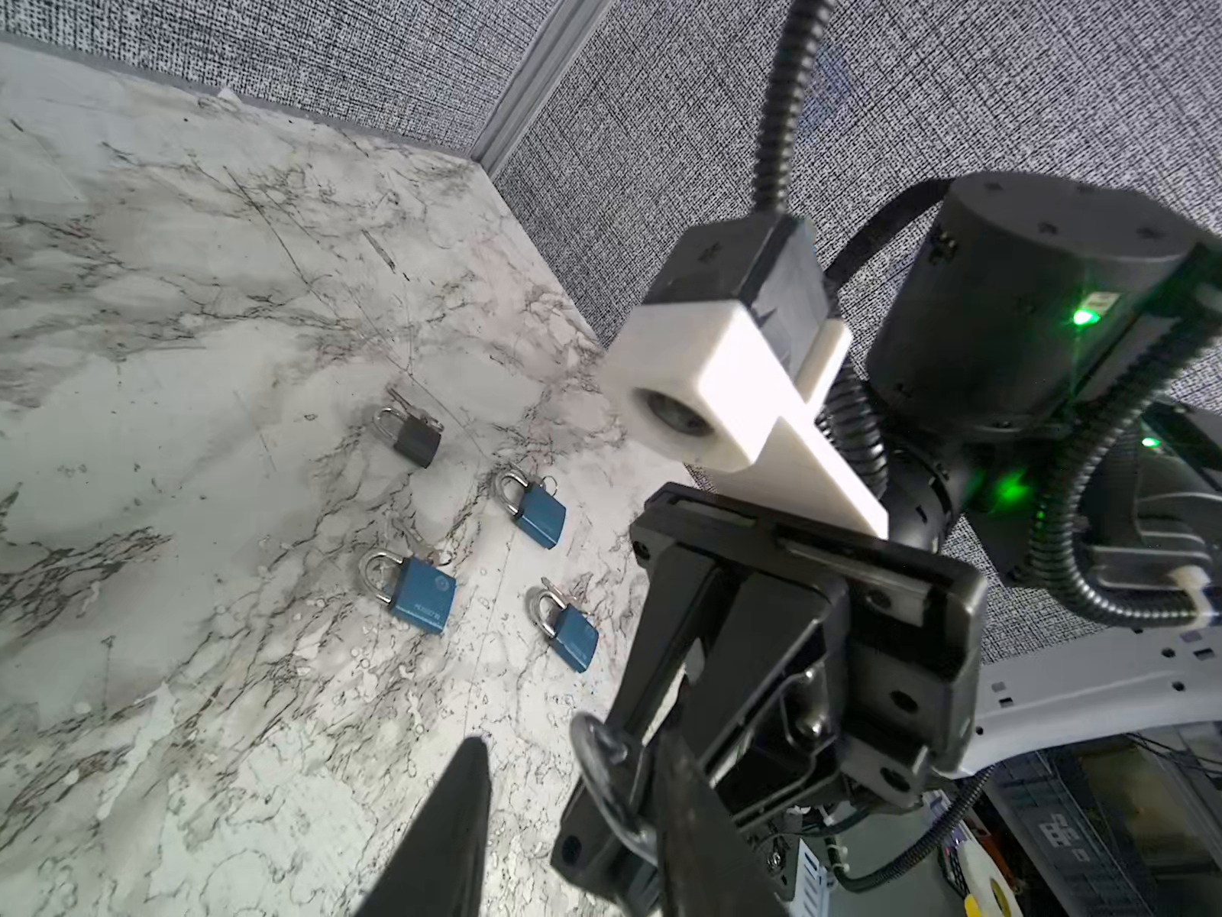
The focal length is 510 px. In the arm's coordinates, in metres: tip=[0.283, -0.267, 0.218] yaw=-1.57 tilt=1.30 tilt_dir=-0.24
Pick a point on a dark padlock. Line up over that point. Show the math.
Dark padlock: at (418, 437)
Going straight down, the gripper lands at: (565, 767)
Error right in the picture: about 0.024 m (measured in the arm's xy plane; from this camera angle, the point appears left of the landing spot)
Error up in the picture: about 0.252 m
Picture right, in the arm's axes = (cos(yaw), sin(yaw)) = (cos(-1.57), sin(-1.57)) = (0.001, -1.000)
Picture up, in the arm's axes = (-sin(yaw), cos(yaw)) = (1.000, 0.001)
Move = error right * picture right + error up * picture up = 0.024 * (0.001, -1.000) + 0.252 * (1.000, 0.001) = (0.252, -0.024) m
Goal = tip + move = (0.283, -0.267) + (0.252, -0.024) = (0.535, -0.291) m
Length of the move = sqrt(0.252^2 + (-0.024)^2) = 0.253 m
Lined up to begin with (within 0.02 m)? 0.253 >= 0.02, so no
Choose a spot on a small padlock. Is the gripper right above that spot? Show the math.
Small padlock: at (422, 597)
Going straight down, the gripper lands at: (565, 767)
Error right in the picture: about 0.052 m (measured in the arm's xy plane; from this camera angle, the point appears left of the landing spot)
Error up in the picture: about 0.137 m
Picture right, in the arm's axes = (cos(yaw), sin(yaw)) = (cos(-1.57), sin(-1.57)) = (0.001, -1.000)
Picture up, in the arm's axes = (-sin(yaw), cos(yaw)) = (1.000, 0.001)
Move = error right * picture right + error up * picture up = 0.052 * (0.001, -1.000) + 0.137 * (1.000, 0.001) = (0.137, -0.052) m
Goal = tip + move = (0.283, -0.267) + (0.137, -0.052) = (0.420, -0.319) m
Length of the move = sqrt(0.137^2 + (-0.052)^2) = 0.147 m
Lined up (within 0.02 m)? 0.147 >= 0.02, so no
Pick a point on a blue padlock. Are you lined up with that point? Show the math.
Blue padlock: at (570, 632)
Going straight down, the gripper lands at: (565, 767)
Error right in the picture: about 0.175 m
Error up in the picture: about 0.155 m
Picture right, in the arm's axes = (cos(yaw), sin(yaw)) = (cos(-1.57), sin(-1.57)) = (0.001, -1.000)
Picture up, in the arm's axes = (-sin(yaw), cos(yaw)) = (1.000, 0.001)
Move = error right * picture right + error up * picture up = 0.175 * (0.001, -1.000) + 0.155 * (1.000, 0.001) = (0.155, -0.175) m
Goal = tip + move = (0.283, -0.267) + (0.155, -0.175) = (0.438, -0.442) m
Length of the move = sqrt(0.155^2 + (-0.175)^2) = 0.234 m
Lined up (within 0.02 m)? 0.234 >= 0.02, so no
